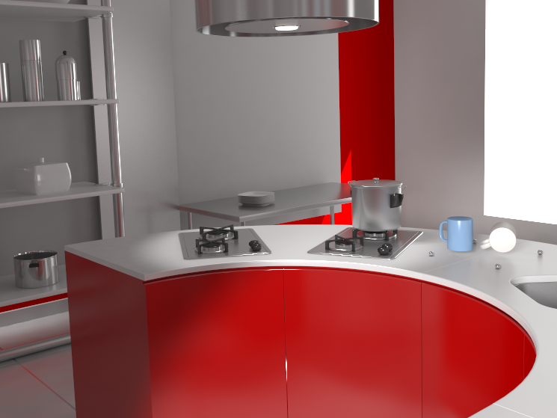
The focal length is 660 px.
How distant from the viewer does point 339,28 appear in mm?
2562

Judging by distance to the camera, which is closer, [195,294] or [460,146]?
[195,294]

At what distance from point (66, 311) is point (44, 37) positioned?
1.85 m

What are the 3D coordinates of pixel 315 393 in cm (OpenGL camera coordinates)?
(12, -61, -224)

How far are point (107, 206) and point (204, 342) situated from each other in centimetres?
231

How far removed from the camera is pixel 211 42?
475 centimetres

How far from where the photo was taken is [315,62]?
17.9ft

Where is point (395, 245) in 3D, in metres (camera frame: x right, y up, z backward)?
(0.40, -0.13, -2.32)

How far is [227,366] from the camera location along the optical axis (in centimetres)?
222

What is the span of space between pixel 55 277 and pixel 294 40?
271cm

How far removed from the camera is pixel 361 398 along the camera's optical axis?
2181 mm

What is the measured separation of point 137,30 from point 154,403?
2.85 meters

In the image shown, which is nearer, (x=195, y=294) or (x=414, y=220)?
(x=195, y=294)

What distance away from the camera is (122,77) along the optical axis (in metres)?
4.24

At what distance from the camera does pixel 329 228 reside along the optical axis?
2675mm

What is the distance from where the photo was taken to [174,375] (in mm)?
2145

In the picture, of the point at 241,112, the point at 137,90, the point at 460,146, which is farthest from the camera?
the point at 460,146

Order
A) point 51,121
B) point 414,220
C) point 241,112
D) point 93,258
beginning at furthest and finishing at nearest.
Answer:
point 414,220 > point 241,112 > point 51,121 > point 93,258

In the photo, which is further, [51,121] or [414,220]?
[414,220]

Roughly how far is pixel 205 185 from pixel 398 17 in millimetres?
2872

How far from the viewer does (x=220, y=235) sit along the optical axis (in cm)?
251

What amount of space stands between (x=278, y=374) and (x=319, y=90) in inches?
143

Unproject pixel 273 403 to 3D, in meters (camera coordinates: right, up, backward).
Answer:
(-0.02, -0.65, -2.26)
